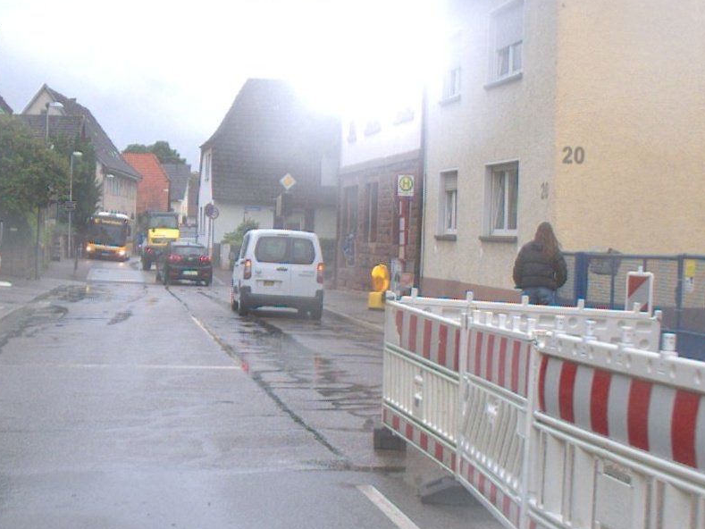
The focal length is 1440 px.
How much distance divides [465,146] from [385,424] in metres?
20.4

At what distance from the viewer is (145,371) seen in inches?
665

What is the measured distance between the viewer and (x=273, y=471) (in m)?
9.66

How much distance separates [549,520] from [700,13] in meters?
19.2

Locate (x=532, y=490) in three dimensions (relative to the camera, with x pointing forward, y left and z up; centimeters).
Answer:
(695, -84, -101)

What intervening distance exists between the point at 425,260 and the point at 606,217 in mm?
9744

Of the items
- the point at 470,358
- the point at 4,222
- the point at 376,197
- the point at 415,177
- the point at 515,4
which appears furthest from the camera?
the point at 4,222

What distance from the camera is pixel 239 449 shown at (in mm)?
10710

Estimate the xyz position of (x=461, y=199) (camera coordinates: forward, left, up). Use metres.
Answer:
(31.26, -2.29, 1.31)

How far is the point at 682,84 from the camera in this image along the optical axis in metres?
25.2

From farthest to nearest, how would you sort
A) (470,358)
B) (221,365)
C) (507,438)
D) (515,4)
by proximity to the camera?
(515,4) → (221,365) → (470,358) → (507,438)

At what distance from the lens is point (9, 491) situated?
8669mm

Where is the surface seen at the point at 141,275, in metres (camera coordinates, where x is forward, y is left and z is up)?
(50.46, 7.41, -0.39)

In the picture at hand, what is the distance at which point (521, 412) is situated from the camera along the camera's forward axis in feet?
24.6

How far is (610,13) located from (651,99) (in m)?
1.54

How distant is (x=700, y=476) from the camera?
5273mm

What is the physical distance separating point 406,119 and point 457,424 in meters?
28.2

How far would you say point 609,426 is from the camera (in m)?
6.10

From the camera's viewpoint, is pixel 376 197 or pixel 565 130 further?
pixel 376 197

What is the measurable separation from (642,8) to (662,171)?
264 centimetres

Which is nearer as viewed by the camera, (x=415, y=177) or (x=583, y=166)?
(x=583, y=166)

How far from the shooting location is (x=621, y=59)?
82.3 ft

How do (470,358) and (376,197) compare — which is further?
(376,197)
